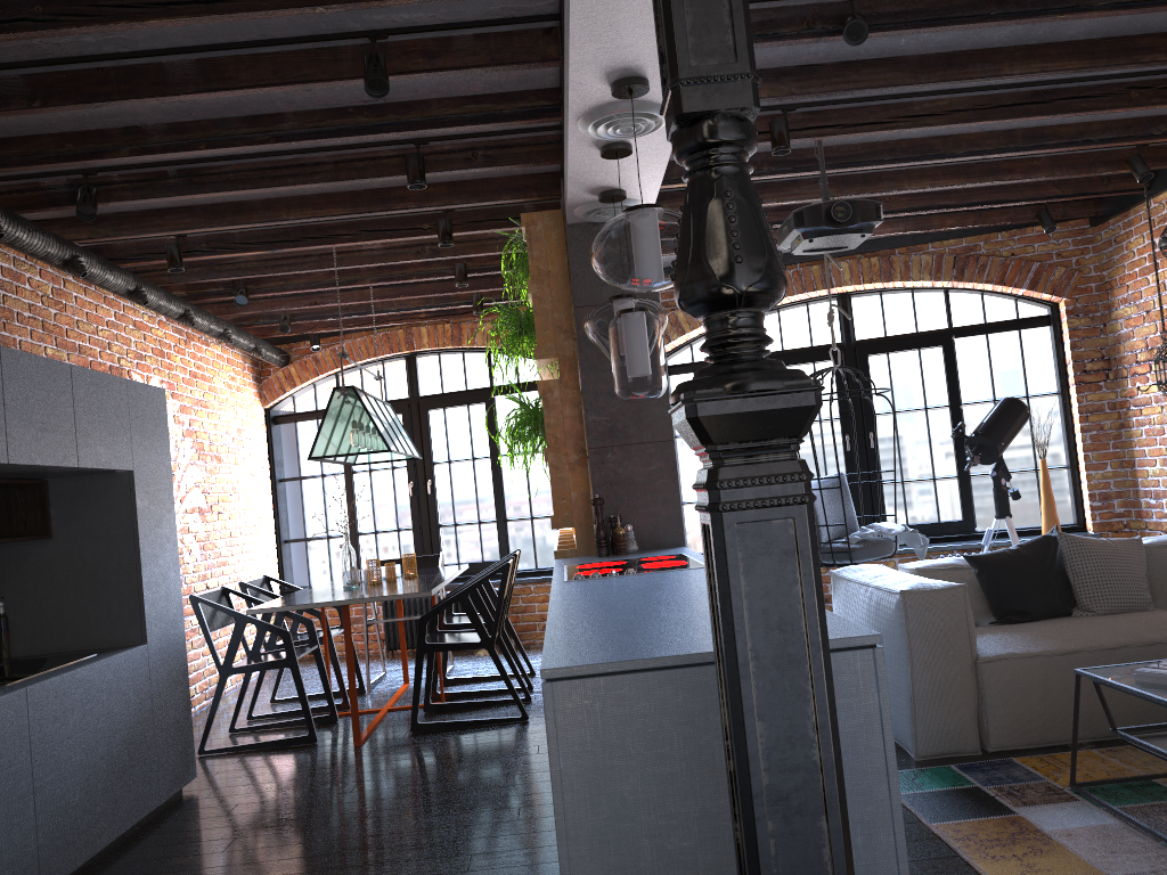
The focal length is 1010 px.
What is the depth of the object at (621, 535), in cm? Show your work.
Endpoints: (620, 512), (620, 554)
Physical size ≈ 19.1 cm
Size in pixels = 554 - 512 = 42 px
Depth = focal length × physical size / size in pixels = 1010 × 19.1 / 42 = 459.3 cm
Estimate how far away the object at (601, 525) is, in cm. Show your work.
Endpoints: (597, 495), (604, 556)
Physical size ≈ 27.9 cm
Size in pixels = √((604 - 597)² + (556 - 495)²) = 61 px
Depth = focal length × physical size / size in pixels = 1010 × 27.9 / 61 = 462.0 cm
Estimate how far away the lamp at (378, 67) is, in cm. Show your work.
Endpoints: (371, 36), (381, 98)
Physical size ≈ 20.6 cm
Size in pixels = √((381 - 371)² + (98 - 36)²) = 63 px
Depth = focal length × physical size / size in pixels = 1010 × 20.6 / 63 = 330.3 cm
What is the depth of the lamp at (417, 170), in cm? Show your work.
Endpoints: (416, 144), (419, 190)
Physical size ≈ 20.0 cm
Size in pixels = √((419 - 416)² + (190 - 144)²) = 46 px
Depth = focal length × physical size / size in pixels = 1010 × 20.0 / 46 = 439.1 cm
